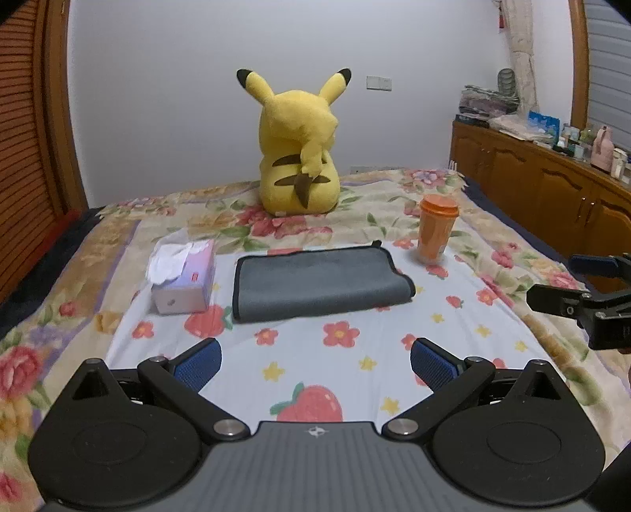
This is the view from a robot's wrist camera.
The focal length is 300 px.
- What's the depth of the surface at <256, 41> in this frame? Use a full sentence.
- In this image, the depth of the surface at <256, 41> is roughly 133.1 centimetres.
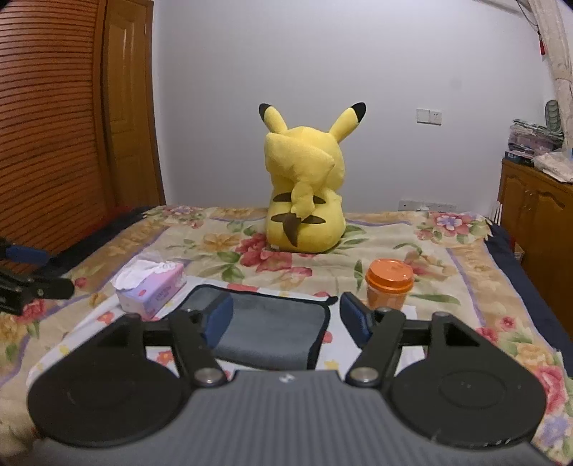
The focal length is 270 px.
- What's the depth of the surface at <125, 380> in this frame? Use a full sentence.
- In this image, the depth of the surface at <125, 380> is roughly 4.7 centimetres.
